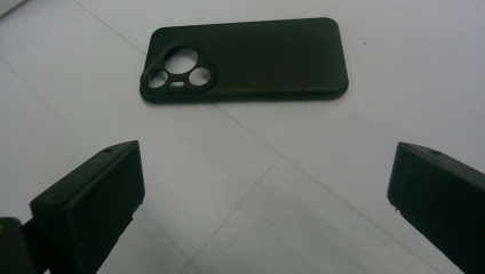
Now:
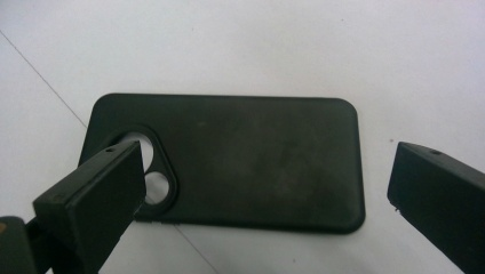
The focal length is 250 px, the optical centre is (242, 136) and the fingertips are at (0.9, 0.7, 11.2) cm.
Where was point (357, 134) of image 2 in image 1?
[339, 37]
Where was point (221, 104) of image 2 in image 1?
[242, 26]
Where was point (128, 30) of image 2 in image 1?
out of view
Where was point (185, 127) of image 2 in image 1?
[219, 41]
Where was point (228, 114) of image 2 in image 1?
[247, 32]
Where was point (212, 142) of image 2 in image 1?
[238, 48]
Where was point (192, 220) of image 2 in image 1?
[228, 94]
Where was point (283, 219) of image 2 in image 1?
[291, 88]
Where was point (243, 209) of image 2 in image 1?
[262, 84]
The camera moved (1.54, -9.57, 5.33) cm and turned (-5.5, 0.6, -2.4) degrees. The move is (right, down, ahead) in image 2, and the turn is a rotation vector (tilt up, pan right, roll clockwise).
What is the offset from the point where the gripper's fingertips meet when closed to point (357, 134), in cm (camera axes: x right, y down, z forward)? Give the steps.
In image 1: (339, 37)
Lens distortion: small
With the camera's turn undone = (339, 37) rotated by (5.5, -0.6, 2.4) degrees = (345, 13)
Disparity in y = 13 − 134 = -121 px
Pixels from centre = 13 − 136 = -123 px
Depth = (focal length × move down − pixels from centre × move ahead) ÷ disparity = (250 × (-9.57) − (-123) × 5.33) ÷ (-121) = (-2392.5 − (-655.59)) ÷ (-121) = -1736.91 ÷ (-121) = 14.4 cm
Right of the camera = (x − centre x) × depth ÷ focal length = (357 − 242) × 14.4 ÷ 250 = 6.6 cm
Down from the camera = (y − centre y) × depth ÷ focal length = (134 − 136) × 14.4 ÷ 250 = -0.1 cm
From the fingertips = (right, down, depth) − fingertips = (6.6, -0.1, 14.4) − (0.9, 0.7, 11.2) = (5.7, -0.8, 3.2) cm
Would the fingertips close on that exact spot? no
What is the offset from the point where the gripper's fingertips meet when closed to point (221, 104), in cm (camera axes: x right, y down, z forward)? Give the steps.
In image 1: (242, 26)
Lens distortion: small
With the camera's turn undone = (242, 26) rotated by (5.5, -0.6, 2.4) degrees = (245, -4)
Disparity in y = -4 − 104 = -108 px
Pixels from centre = -4 − 136 = -140 px
Depth = (focal length × move down − pixels from centre × move ahead) ÷ disparity = (250 × (-9.57) − (-140) × 5.33) ÷ (-108) = (-2392.5 − (-746.2)) ÷ (-108) = -1646.3 ÷ (-108) = 15.2 cm
Right of the camera = (x − centre x) × depth ÷ focal length = (221 − 242) × 15.2 ÷ 250 = -1.3 cm
Down from the camera = (y − centre y) × depth ÷ focal length = (104 − 136) × 15.2 ÷ 250 = -1.9 cm
From the fingertips = (right, down, depth) − fingertips = (-1.3, -1.9, 15.2) − (0.9, 0.7, 11.2) = (-2.2, -2.6, 4.0) cm
Would the fingertips close on that exact spot? no
